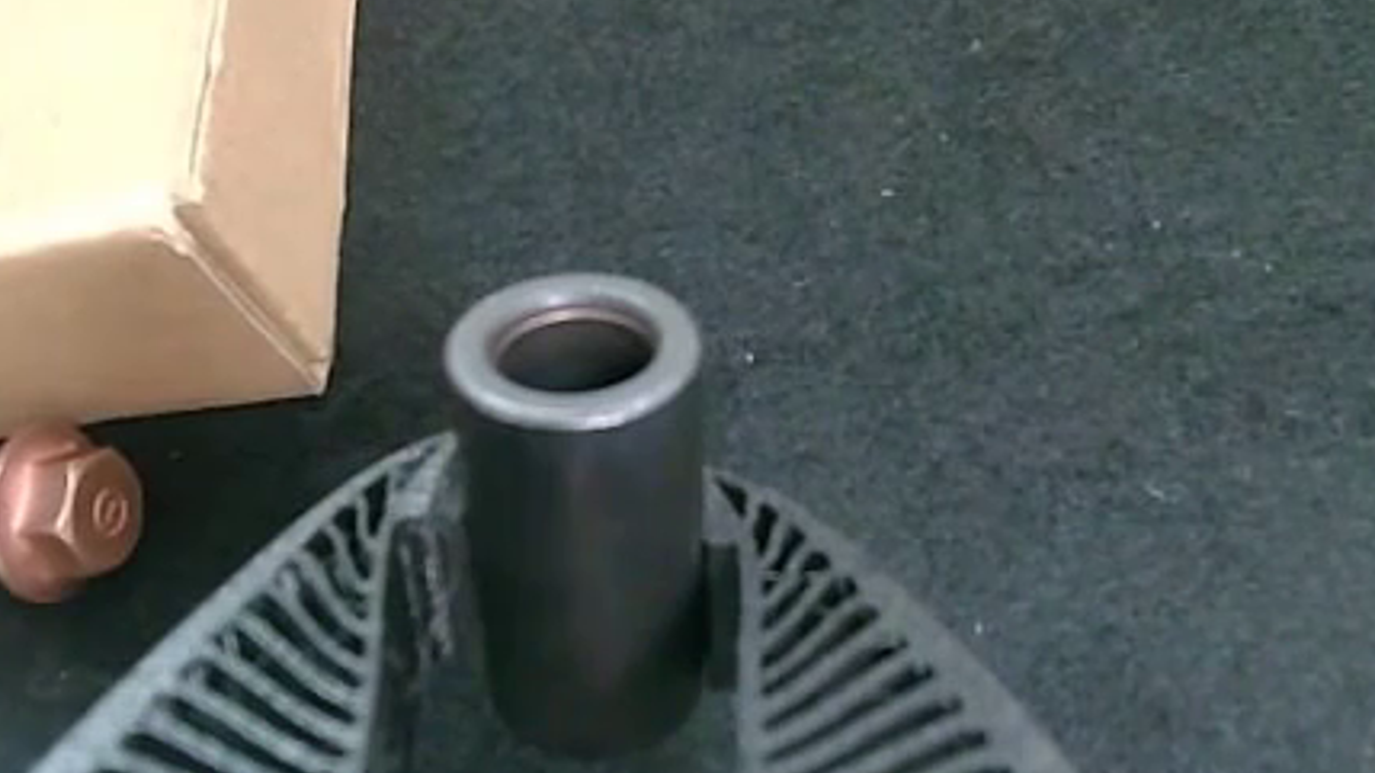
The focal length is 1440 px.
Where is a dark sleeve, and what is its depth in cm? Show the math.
Position in the image: (568, 591)
Edge pixels: (466, 532), (704, 498)
Apparent span = sqrt((704 - 466)**2 + (532 - 498)**2) = 240 px
True span ~ 1.8 cm
Depth = focal length * true span / apparent span = 1440 * 1.8 / 240 = 10.8 cm
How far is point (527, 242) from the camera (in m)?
0.186
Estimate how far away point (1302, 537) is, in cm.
15.0
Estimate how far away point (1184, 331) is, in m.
0.163
